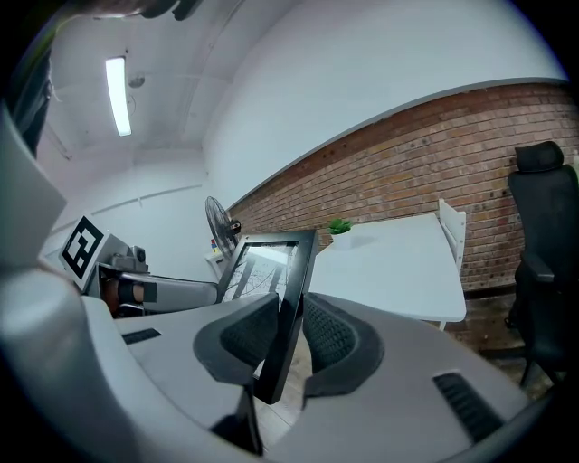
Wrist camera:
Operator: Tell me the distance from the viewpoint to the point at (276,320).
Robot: The distance from the camera to the point at (276,320) is 102 mm.
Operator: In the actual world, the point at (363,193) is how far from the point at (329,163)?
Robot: Measured in 3D, the distance from the point at (363,193) to the point at (329,163) is 381 mm.
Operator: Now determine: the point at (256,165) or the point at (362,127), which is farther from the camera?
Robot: Ranking the point at (256,165) and the point at (362,127) by depth, the farther comes out as the point at (256,165).
